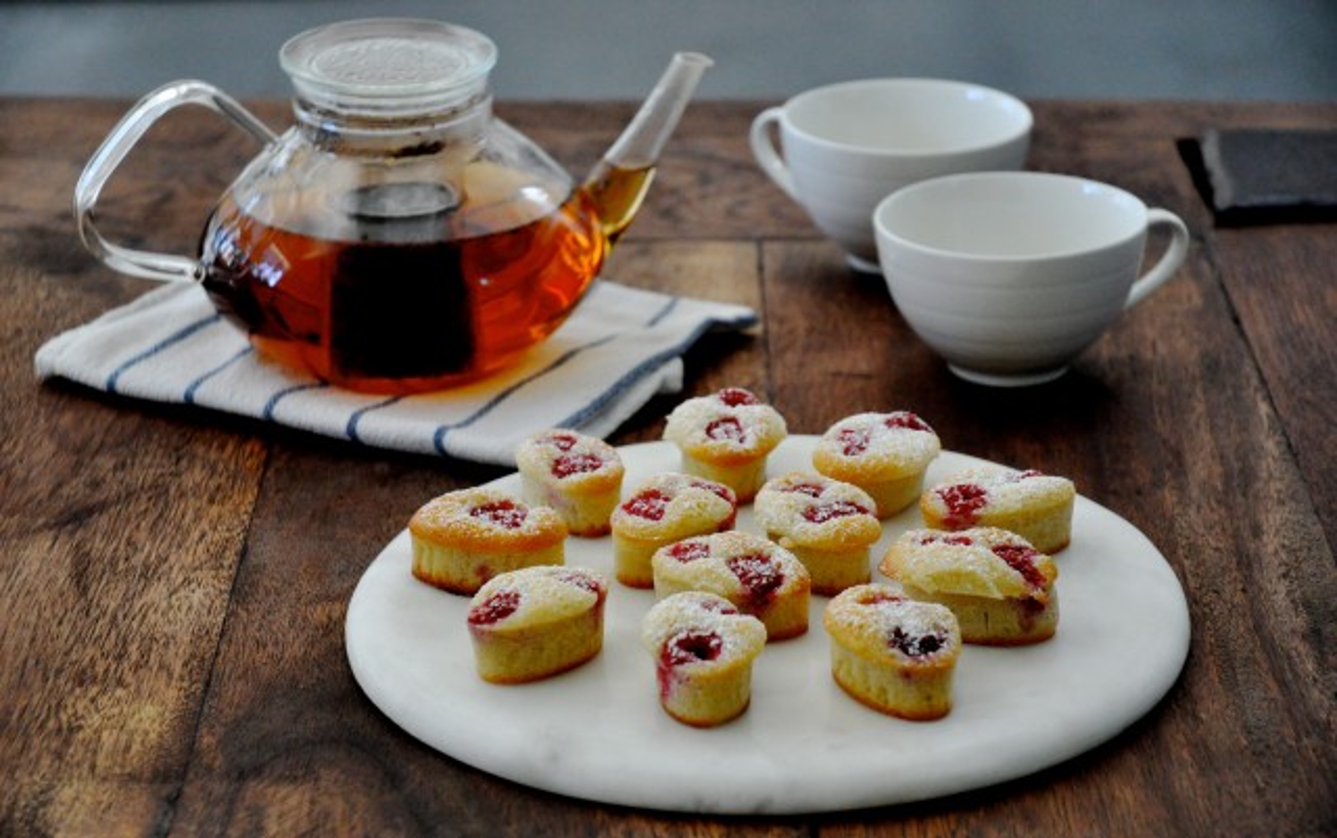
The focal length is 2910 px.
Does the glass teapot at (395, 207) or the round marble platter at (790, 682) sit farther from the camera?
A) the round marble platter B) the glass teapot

B)

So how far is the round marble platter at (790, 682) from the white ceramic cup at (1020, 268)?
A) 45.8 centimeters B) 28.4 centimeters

B)

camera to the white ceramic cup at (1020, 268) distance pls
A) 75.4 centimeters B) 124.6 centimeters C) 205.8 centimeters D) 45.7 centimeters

B)

